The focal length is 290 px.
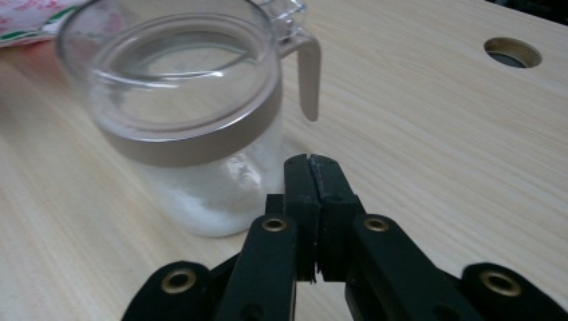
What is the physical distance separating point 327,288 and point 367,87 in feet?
0.546

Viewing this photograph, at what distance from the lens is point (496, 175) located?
0.195 metres

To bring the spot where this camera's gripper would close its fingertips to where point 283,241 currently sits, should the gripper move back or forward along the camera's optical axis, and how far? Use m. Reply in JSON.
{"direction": "back", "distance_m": 0.048}

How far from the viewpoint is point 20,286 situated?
0.155 meters

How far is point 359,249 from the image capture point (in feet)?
0.217

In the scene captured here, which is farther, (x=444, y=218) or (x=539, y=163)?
(x=539, y=163)

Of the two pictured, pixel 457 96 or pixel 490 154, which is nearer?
pixel 490 154

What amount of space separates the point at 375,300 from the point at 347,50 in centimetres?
25.8

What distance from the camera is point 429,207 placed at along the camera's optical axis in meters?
0.181

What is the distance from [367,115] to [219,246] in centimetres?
14.6

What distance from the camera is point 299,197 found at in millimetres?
79

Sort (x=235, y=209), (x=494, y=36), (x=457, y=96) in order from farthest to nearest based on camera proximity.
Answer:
(x=494, y=36) > (x=457, y=96) > (x=235, y=209)

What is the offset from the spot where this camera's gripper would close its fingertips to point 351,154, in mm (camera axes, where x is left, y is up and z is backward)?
(-39, 11, -93)

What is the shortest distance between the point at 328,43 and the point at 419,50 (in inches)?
3.43

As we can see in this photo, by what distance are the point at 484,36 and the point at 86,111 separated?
0.375 meters

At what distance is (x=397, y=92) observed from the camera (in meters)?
0.243

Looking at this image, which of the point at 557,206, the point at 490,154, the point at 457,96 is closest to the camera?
the point at 557,206

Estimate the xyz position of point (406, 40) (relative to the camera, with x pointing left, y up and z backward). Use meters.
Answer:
(-0.122, 0.119, -0.287)

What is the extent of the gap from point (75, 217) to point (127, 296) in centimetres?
6.5

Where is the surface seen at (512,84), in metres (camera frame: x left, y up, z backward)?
(-0.197, 0.065, -0.248)

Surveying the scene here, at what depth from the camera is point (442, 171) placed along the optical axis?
0.646 feet

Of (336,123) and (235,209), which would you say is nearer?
(235,209)

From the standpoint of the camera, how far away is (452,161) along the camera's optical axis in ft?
0.663

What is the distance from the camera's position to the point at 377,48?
0.278m

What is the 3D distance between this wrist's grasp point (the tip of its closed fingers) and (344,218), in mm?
38

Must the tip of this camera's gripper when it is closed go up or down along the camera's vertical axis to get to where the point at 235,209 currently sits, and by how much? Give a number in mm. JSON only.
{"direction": "down", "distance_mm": 20}

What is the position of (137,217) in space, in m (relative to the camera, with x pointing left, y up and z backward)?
(0.090, -0.035, -0.179)
